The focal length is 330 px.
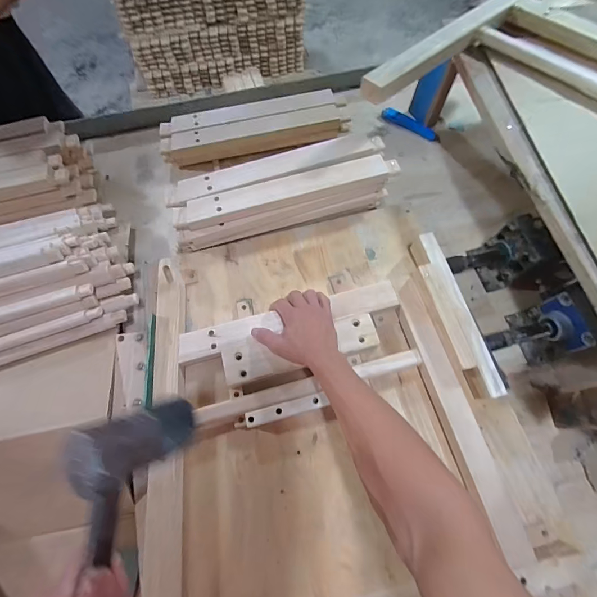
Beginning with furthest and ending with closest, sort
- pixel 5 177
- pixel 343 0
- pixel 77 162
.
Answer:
pixel 343 0
pixel 77 162
pixel 5 177

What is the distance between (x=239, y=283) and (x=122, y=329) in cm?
21.9

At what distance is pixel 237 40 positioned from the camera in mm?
1657

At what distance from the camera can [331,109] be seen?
2.471 feet

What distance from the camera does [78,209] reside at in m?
0.64

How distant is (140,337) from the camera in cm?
52.3

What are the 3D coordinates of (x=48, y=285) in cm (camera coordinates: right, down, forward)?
(-38.2, -1.9, 49.9)

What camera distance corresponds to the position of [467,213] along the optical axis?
2.298ft

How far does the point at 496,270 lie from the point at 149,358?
2.215ft

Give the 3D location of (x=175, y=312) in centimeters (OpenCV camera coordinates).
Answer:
(-21.4, 2.4, 56.6)

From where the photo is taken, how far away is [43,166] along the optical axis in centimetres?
61.9

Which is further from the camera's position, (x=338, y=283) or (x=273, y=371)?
(x=338, y=283)

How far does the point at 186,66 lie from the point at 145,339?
5.935 feet

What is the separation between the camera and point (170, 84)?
1.78 metres

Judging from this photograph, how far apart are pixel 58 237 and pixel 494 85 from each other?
789mm

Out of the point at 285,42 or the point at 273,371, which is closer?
the point at 273,371

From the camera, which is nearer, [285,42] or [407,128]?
[407,128]

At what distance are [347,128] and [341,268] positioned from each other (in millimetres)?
362

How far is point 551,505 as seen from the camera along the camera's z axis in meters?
0.48

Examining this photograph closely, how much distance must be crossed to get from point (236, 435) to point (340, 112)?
0.72 meters

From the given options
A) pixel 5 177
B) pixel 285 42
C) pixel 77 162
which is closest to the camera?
pixel 5 177

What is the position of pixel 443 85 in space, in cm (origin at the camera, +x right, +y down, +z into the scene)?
(31.0, -45.5, 69.8)

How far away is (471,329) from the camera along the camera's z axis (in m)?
0.53
